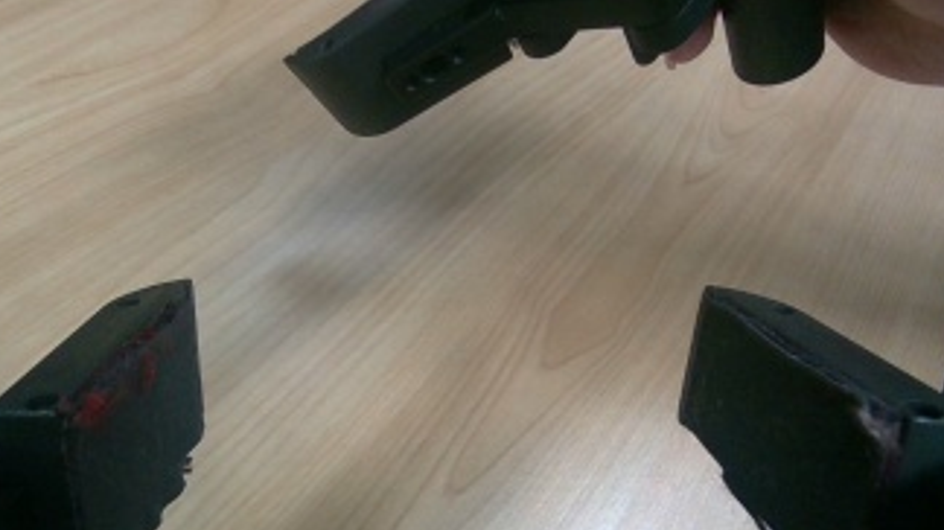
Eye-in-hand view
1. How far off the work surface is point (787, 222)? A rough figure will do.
0 centimeters
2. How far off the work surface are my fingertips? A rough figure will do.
9 centimeters
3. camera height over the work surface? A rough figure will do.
19 centimeters
